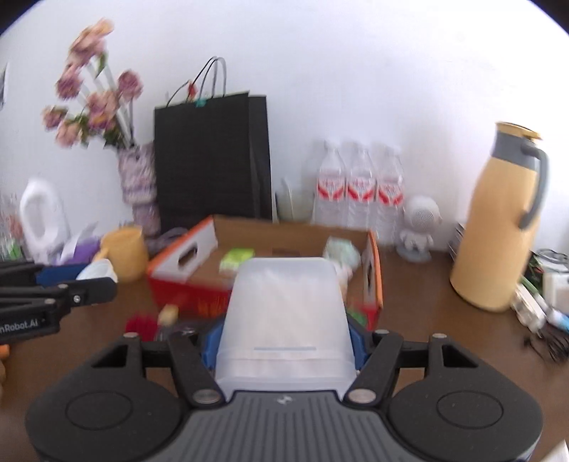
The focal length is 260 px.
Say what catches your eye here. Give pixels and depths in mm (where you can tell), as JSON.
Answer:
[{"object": "translucent white box", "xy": [286, 320]}, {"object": "red cardboard box", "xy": [185, 284], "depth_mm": 343}]

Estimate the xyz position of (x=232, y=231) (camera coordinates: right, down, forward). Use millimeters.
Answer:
(-112, -53, 552)

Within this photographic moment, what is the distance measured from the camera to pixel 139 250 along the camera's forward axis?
470 millimetres

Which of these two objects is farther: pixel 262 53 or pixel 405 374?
pixel 262 53

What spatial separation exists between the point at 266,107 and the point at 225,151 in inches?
5.81

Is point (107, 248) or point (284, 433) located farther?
point (107, 248)

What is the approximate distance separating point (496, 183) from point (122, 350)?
478 millimetres

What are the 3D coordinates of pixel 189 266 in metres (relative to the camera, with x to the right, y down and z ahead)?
(-0.181, 0.020, 0.477)

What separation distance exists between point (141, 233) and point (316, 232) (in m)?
0.352

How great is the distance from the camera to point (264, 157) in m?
0.548

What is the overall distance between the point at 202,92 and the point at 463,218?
700mm

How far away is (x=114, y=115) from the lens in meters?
0.449

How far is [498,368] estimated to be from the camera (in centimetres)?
25.6

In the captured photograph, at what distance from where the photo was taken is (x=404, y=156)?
1.657ft

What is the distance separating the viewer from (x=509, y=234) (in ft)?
0.994

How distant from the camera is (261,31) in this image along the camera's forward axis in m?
0.438

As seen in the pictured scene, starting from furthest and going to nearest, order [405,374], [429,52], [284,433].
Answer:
1. [429,52]
2. [405,374]
3. [284,433]

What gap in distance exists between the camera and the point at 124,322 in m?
0.359
